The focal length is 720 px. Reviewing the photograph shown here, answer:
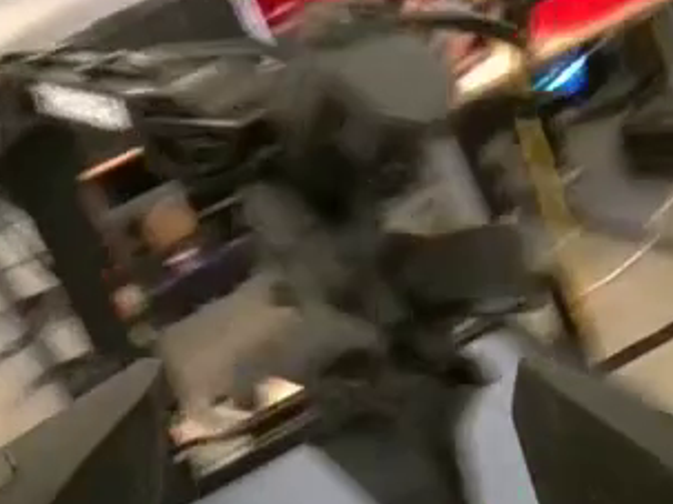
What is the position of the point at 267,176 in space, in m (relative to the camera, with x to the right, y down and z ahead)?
(-0.034, -0.036, 0.346)

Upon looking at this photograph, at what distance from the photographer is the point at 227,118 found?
336 millimetres

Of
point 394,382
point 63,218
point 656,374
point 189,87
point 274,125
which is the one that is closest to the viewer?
point 394,382

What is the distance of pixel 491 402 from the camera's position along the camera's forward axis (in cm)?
65.2

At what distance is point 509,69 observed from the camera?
2.515m

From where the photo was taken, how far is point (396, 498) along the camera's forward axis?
11.47 inches

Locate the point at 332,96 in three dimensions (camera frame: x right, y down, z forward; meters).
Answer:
(-0.003, -0.063, 0.296)

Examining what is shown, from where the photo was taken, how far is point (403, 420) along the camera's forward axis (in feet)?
0.960

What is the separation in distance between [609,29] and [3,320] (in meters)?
2.420

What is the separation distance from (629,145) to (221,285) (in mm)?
2095

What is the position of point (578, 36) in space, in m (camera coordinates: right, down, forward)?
(0.831, -0.749, 2.593)

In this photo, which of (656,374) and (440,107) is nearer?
(440,107)

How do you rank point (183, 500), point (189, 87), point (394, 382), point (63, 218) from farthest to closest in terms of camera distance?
point (183, 500) > point (63, 218) > point (189, 87) > point (394, 382)

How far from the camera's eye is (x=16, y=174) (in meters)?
0.534

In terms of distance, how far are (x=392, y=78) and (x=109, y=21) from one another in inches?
180.01

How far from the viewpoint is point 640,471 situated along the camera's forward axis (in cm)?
7.7

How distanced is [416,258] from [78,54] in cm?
28.3

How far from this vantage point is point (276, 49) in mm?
328

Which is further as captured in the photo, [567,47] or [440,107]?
[567,47]

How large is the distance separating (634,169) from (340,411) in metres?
3.334

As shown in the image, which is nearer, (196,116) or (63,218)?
(196,116)

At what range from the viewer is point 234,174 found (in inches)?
14.03

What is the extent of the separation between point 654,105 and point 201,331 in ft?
7.701
